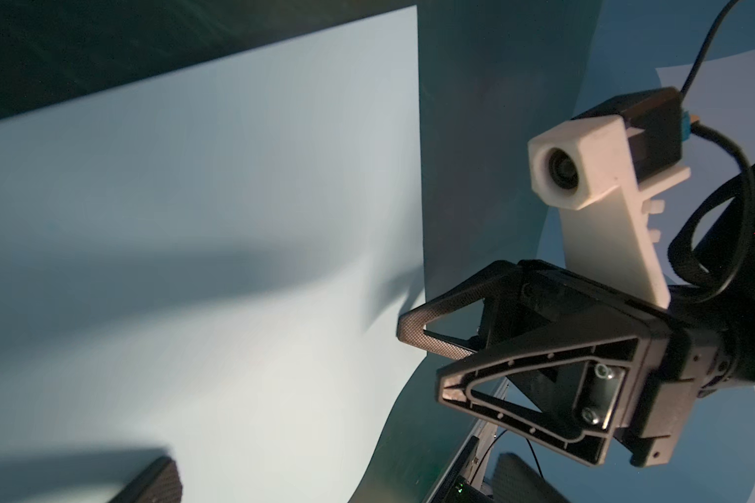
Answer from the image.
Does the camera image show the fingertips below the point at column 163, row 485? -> no
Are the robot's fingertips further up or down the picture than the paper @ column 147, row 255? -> down
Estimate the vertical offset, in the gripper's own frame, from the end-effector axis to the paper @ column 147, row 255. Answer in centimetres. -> 5.5 cm up
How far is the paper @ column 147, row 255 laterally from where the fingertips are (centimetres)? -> 4.4 cm left
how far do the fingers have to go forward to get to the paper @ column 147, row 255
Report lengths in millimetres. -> 7 mm
